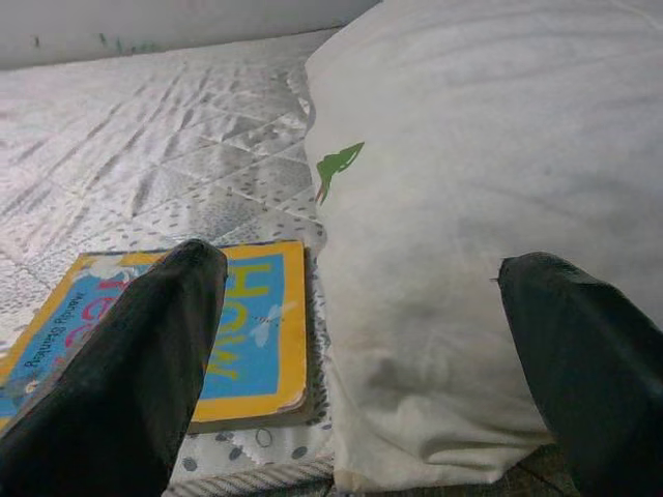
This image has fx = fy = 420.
the point at column 375, row 90 / the point at column 371, row 70 distance (mm) = 34
deeper object, the point at column 160, row 86 vs the point at column 347, row 276 = point at column 160, row 86
the point at column 468, row 385 vs the point at column 375, row 90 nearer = point at column 468, row 385
camera range to the point at column 371, row 70 (mm) = 300
the point at column 277, row 282 camera depth (mm) = 319
